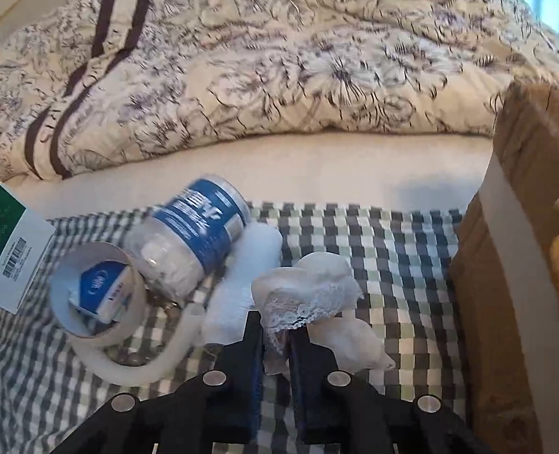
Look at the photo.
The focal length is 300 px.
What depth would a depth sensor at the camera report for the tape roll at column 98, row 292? About 0.199 m
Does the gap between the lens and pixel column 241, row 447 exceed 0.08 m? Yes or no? Yes
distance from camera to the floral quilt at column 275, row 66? About 0.308 m
